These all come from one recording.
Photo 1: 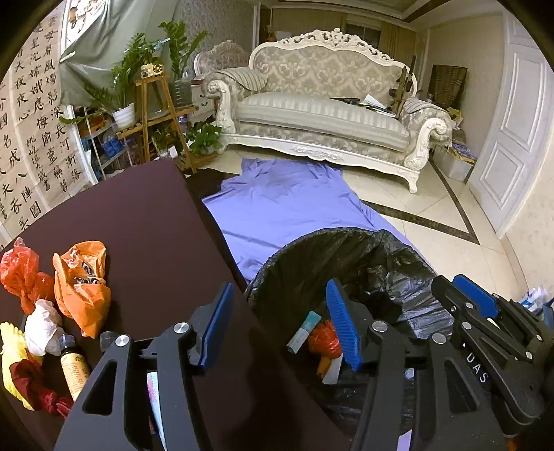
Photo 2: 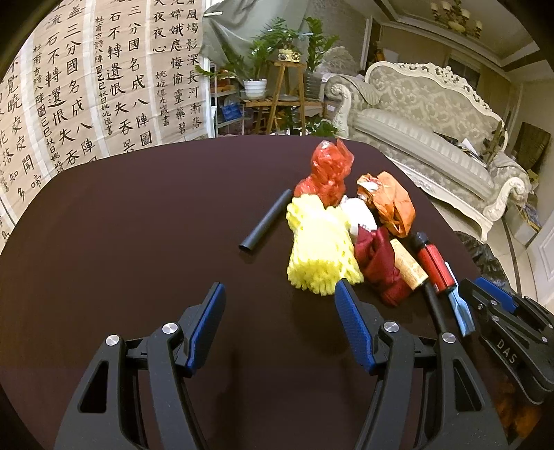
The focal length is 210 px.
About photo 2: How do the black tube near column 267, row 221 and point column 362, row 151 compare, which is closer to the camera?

The black tube near column 267, row 221

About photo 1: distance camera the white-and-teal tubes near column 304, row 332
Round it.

32 centimeters

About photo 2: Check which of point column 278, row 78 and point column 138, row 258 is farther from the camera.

Point column 278, row 78

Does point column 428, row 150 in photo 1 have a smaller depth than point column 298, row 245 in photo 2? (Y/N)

N

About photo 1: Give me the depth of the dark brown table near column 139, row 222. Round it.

19 centimeters

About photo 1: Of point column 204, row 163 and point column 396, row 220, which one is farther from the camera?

Point column 204, row 163

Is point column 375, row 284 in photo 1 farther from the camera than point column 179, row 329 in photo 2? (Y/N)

Y

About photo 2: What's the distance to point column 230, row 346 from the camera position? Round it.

12 centimeters

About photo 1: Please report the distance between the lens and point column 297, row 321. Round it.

32 centimeters

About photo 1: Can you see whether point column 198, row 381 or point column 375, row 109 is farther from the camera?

Point column 375, row 109

